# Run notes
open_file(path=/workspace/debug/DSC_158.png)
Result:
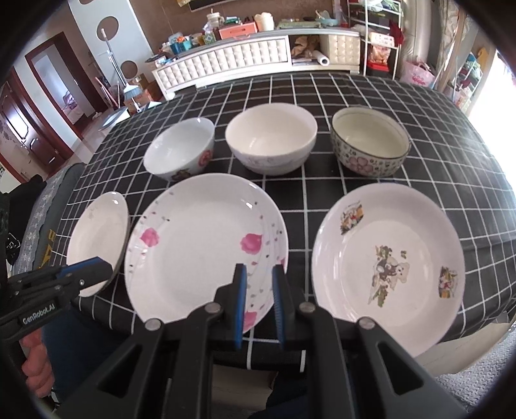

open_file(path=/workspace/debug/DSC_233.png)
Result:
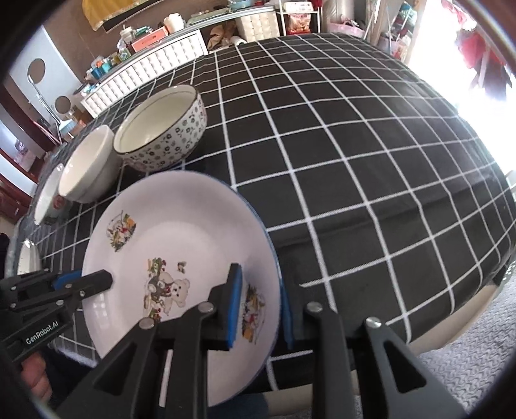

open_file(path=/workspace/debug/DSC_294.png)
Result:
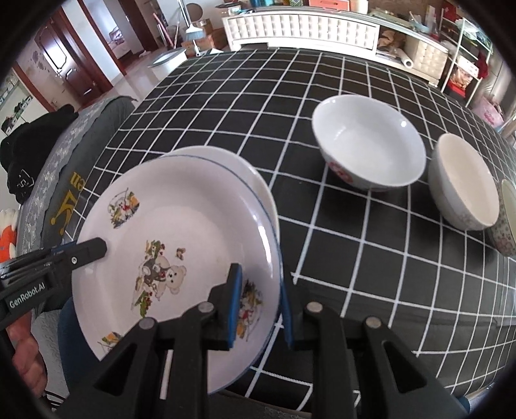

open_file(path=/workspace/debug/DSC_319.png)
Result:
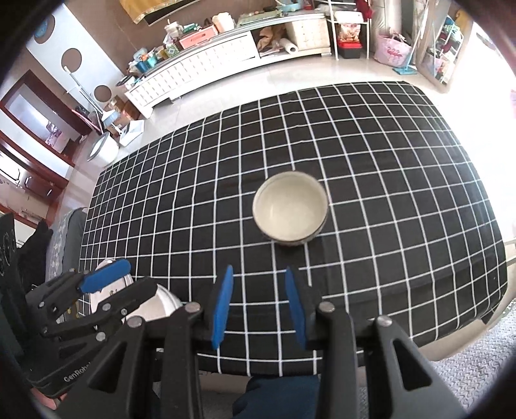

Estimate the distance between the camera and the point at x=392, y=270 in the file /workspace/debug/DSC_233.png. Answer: around 12.4 cm
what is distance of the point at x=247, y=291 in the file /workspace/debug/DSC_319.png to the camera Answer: around 29.6 cm
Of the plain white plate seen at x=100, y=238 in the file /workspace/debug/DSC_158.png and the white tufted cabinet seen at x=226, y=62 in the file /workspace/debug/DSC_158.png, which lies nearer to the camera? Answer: the plain white plate
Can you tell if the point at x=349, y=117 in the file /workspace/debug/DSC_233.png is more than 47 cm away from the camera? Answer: no
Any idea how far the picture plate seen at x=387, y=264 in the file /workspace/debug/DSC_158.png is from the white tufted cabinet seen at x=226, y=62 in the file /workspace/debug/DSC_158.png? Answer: around 171.9 cm
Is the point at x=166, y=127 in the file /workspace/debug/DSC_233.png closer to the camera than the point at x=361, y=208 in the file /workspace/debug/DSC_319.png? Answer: yes
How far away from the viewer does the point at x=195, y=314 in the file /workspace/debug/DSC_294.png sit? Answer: around 7.0 cm
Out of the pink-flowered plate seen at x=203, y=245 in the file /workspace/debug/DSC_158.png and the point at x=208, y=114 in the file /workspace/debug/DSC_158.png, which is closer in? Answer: the pink-flowered plate seen at x=203, y=245 in the file /workspace/debug/DSC_158.png
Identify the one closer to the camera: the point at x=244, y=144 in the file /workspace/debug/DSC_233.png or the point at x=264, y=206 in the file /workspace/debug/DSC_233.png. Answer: the point at x=264, y=206 in the file /workspace/debug/DSC_233.png
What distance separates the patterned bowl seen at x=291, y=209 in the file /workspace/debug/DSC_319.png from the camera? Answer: around 27.0 cm
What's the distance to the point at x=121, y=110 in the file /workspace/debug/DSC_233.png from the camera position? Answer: around 32.8 cm
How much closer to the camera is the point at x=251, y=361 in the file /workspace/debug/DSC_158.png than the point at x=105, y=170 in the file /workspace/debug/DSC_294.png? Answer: 11.4 cm
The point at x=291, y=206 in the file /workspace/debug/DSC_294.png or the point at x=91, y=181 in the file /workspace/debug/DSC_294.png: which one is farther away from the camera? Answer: the point at x=91, y=181 in the file /workspace/debug/DSC_294.png
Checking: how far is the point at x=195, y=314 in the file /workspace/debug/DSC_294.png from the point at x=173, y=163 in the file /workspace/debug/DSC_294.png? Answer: around 10.8 cm
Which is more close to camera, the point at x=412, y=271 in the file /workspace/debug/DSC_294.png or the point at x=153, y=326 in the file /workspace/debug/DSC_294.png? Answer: the point at x=153, y=326 in the file /workspace/debug/DSC_294.png
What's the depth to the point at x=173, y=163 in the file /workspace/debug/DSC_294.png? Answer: around 13.3 cm
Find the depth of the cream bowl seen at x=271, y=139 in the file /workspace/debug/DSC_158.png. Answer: around 26.2 cm
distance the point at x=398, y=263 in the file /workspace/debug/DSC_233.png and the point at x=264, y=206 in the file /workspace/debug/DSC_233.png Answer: around 12.2 cm
